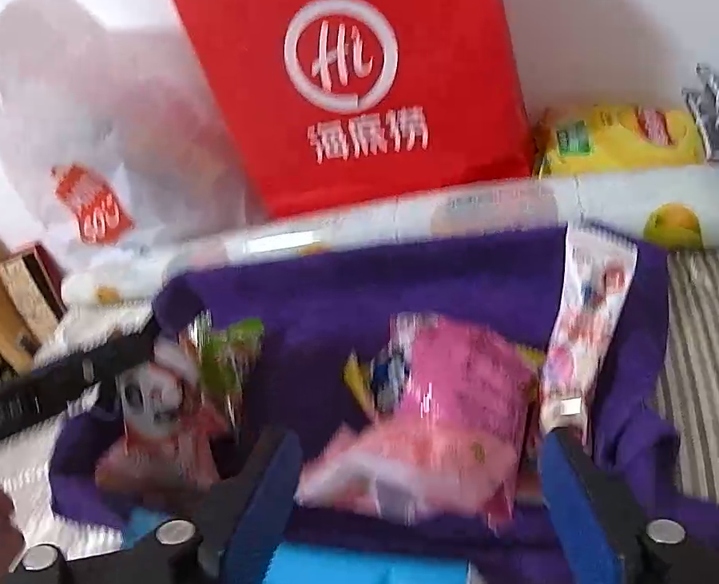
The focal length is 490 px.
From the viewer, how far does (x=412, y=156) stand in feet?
1.149

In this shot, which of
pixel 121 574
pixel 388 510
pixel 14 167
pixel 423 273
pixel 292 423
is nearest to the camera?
pixel 121 574

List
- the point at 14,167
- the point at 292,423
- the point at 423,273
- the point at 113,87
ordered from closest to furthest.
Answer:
the point at 292,423, the point at 423,273, the point at 113,87, the point at 14,167

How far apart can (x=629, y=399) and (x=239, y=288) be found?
291 mm

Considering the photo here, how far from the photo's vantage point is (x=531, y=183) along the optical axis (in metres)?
0.306

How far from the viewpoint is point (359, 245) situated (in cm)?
33.6

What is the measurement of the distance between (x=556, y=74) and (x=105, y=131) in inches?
15.40

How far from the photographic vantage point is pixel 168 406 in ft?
0.719

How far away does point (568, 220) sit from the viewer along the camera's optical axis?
28.4 cm

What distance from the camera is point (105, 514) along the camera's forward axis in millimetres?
235

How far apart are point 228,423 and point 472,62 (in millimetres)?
268

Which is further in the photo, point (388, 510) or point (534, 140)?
point (534, 140)

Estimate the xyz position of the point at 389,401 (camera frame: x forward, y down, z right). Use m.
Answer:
(0.202, 0.046, 0.012)

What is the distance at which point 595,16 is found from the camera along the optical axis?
1.077ft

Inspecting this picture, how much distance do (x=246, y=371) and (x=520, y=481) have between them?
0.177 metres

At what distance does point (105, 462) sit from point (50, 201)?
1.114 ft

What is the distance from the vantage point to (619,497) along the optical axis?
3.05 inches

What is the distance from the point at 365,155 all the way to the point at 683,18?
0.297 metres

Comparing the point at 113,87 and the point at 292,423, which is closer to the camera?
the point at 292,423

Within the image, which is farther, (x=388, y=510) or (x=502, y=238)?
(x=502, y=238)

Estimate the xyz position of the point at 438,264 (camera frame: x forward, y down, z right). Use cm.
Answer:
(31.6, -1.8, 5.1)

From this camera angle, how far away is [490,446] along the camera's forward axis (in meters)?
0.167

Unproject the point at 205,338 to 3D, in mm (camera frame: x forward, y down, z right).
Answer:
(271, 26, -88)
